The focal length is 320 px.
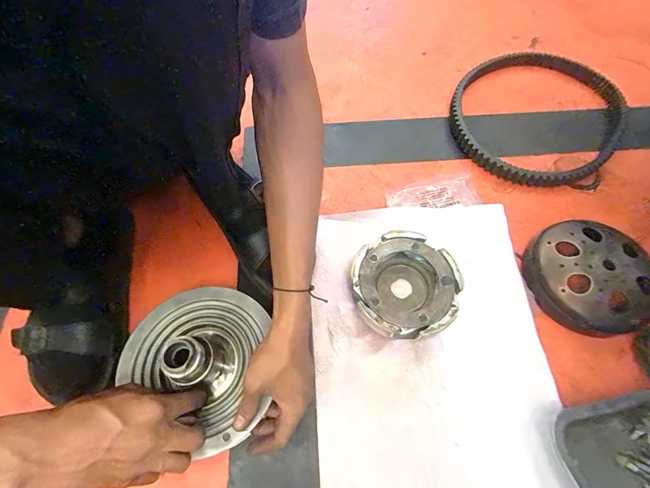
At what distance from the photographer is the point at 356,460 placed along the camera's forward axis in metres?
0.355

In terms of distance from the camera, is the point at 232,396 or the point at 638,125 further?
the point at 638,125

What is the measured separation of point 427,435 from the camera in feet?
1.202

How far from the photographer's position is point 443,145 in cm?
58.3

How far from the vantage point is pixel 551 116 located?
670mm

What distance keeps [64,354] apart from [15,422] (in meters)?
0.152

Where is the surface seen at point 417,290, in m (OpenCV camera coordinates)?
(0.127, 0.064, 0.443)

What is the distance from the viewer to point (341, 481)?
13.63 inches

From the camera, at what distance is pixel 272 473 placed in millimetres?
352

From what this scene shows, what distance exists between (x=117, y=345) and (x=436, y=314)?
0.402 metres

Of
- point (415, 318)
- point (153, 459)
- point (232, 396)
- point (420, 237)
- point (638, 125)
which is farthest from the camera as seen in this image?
point (638, 125)

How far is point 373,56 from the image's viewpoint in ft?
2.195

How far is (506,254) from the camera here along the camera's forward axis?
444mm

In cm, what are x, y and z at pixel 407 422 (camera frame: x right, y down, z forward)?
(9.5, 20.7, 37.3)

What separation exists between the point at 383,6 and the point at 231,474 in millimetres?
987

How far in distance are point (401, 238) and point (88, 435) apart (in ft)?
1.251

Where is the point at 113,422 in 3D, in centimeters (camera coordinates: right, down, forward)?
(-17.1, 14.5, 26.1)

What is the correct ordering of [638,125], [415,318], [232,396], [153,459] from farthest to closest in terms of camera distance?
[638,125] → [415,318] → [232,396] → [153,459]

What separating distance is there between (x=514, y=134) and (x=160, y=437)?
2.849ft

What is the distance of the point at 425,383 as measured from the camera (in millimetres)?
393

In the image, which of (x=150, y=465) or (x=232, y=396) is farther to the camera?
(x=232, y=396)

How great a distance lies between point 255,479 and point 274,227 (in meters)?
0.275
